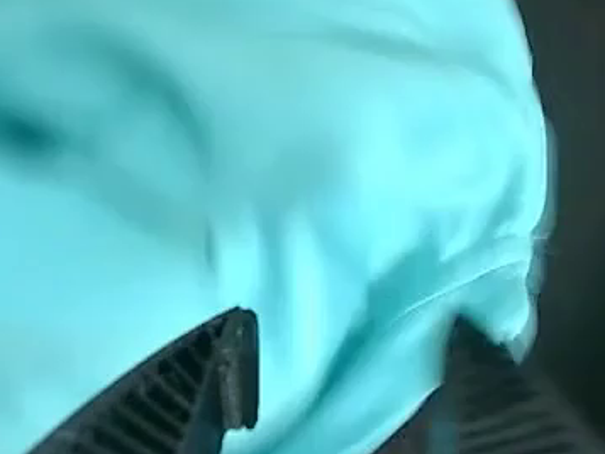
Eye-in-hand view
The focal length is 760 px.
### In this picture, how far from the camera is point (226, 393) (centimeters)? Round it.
12 cm.

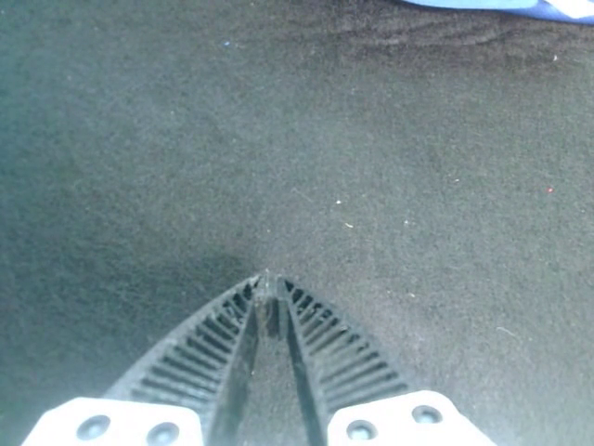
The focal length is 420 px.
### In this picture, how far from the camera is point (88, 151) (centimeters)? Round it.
15 cm.

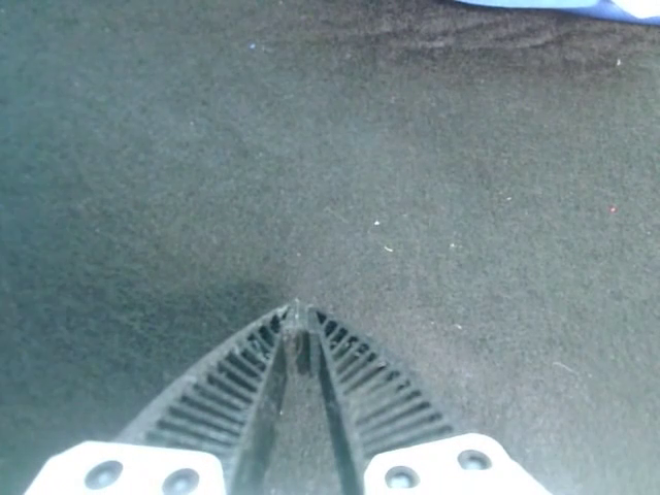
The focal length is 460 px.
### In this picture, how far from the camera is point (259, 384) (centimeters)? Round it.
10 cm.

